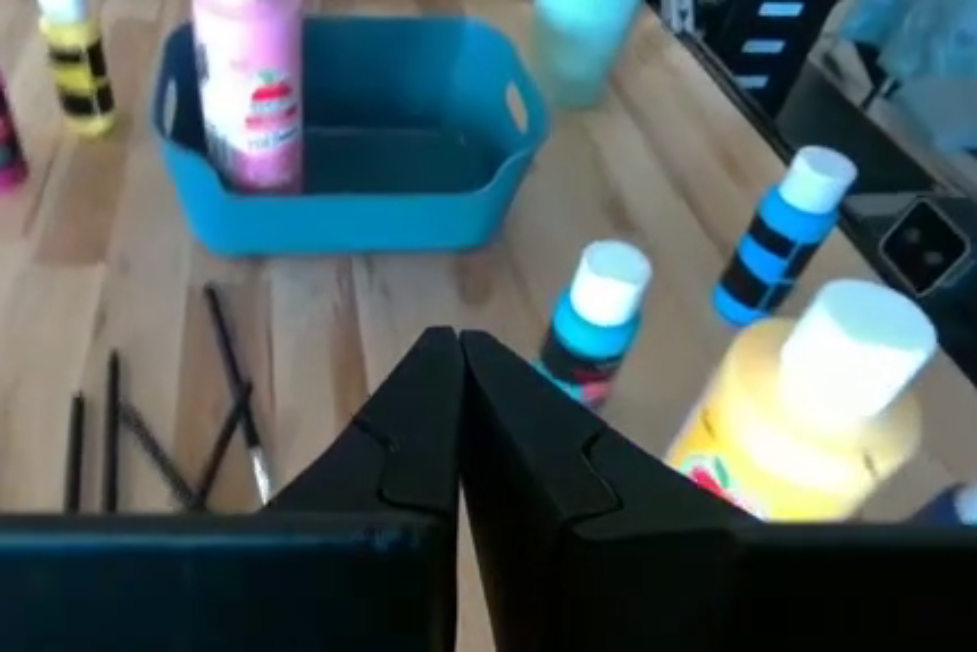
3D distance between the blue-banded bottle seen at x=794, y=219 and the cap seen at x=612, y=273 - 13.7 centimetres
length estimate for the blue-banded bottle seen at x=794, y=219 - 10.4 centimetres
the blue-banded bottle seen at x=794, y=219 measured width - 3.2 centimetres
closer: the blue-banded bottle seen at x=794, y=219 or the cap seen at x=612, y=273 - the cap
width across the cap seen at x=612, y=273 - 2.6 centimetres
